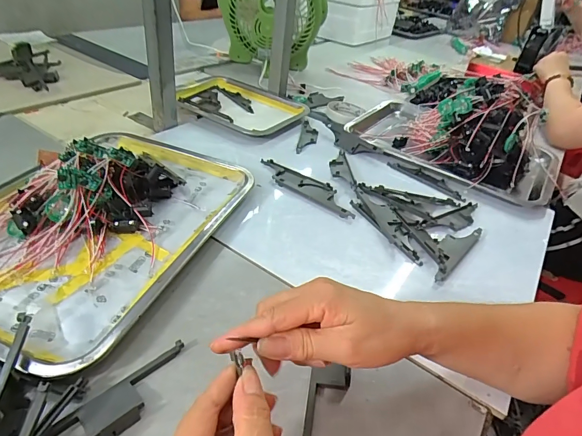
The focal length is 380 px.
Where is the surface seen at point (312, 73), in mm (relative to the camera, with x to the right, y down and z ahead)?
(59, -403, 1066)

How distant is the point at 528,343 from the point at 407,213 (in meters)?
0.258

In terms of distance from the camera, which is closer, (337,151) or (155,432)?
(155,432)

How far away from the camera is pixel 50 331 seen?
335 mm

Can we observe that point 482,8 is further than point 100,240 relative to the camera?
Yes

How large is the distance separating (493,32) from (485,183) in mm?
1505

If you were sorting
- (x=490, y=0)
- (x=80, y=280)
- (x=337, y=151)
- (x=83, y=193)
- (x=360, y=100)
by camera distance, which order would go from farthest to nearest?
1. (x=490, y=0)
2. (x=360, y=100)
3. (x=337, y=151)
4. (x=83, y=193)
5. (x=80, y=280)

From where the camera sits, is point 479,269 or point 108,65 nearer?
point 479,269

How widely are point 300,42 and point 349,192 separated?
546 mm

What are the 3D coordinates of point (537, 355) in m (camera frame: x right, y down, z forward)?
(0.195, 0.109, 0.302)

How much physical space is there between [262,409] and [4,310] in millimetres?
280

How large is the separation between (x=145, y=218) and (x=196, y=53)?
2.511 ft

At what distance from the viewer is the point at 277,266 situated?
435mm

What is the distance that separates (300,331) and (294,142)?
483mm

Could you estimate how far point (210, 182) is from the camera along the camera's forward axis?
1.755 feet

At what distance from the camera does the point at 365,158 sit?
0.664m

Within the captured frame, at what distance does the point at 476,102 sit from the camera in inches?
25.47

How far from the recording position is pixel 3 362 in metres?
0.298

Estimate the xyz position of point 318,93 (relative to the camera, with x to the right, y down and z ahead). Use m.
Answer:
(0.063, -0.284, 0.869)

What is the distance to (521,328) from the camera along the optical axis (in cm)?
30.8

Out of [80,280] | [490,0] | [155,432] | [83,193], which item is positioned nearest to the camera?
[155,432]

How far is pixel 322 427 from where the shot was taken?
0.303 meters

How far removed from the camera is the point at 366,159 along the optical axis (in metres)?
0.664
